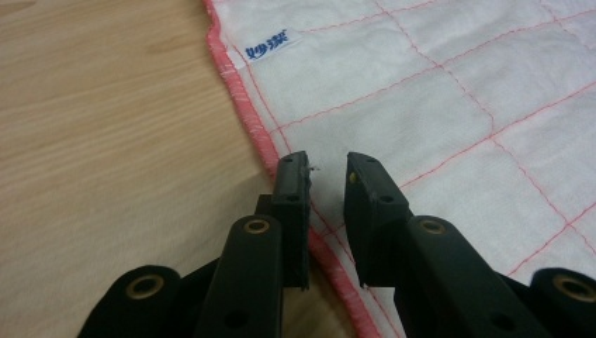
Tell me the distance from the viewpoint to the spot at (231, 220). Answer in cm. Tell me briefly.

The spot at (231, 220) appears at a camera distance of 10.6 cm.

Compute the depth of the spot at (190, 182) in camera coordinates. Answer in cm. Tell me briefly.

The spot at (190, 182) appears at a camera distance of 11.2 cm.

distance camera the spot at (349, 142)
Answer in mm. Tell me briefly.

The spot at (349, 142) has a depth from the camera of 122 mm.

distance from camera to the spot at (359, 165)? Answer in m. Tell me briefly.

The spot at (359, 165) has a depth from the camera of 0.090 m.

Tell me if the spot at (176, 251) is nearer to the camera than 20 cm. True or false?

true

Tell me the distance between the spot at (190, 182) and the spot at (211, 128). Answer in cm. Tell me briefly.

distance from the spot at (190, 182) to the spot at (211, 128) is roughly 2.4 cm

